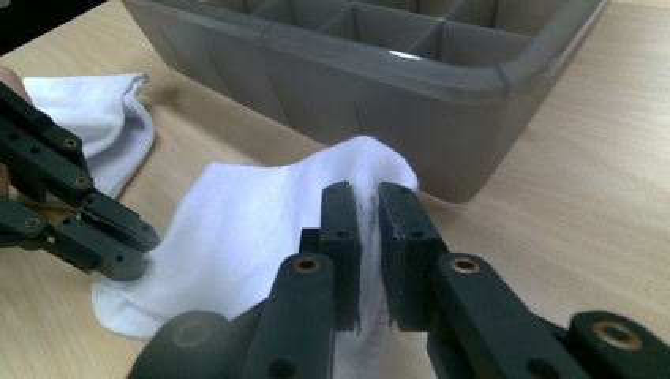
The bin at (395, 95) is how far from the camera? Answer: 12.8 cm
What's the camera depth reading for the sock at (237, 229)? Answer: 15.7 cm
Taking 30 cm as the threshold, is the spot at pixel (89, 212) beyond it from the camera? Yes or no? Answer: No
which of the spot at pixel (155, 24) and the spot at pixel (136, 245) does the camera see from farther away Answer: The spot at pixel (155, 24)
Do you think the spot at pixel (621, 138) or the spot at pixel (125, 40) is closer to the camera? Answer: The spot at pixel (621, 138)
